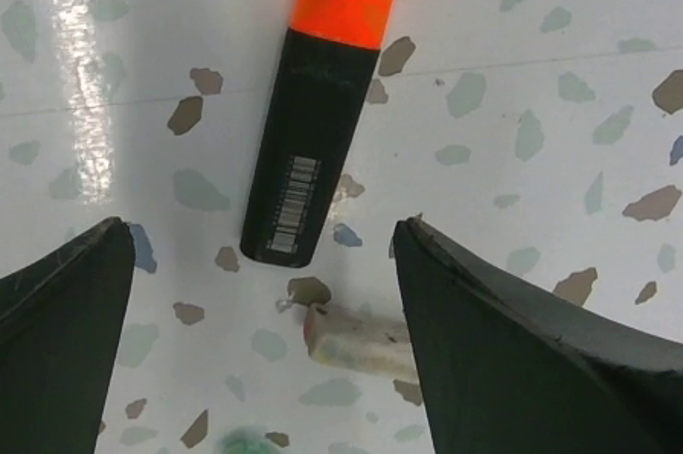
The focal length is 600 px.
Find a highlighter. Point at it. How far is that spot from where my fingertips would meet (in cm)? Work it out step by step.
Where the fingertips would meet: at (261, 232), depth ≈ 14.9 cm
Highlighter: at (334, 37), depth ≈ 16.5 cm
Ahead = object depth − fingertip depth = 16.5 − 14.9 = 1.6 cm
Right of the fingertips ≈ 2.0 cm
Down from the fingertips ≈ -5.2 cm
Total distance = √(ahead² + right² + down²) = √(1.6² + 2.0² + (-5.2)²) = 5.8 cm
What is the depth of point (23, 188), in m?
0.19
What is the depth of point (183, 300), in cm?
20.5
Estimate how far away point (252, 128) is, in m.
0.19
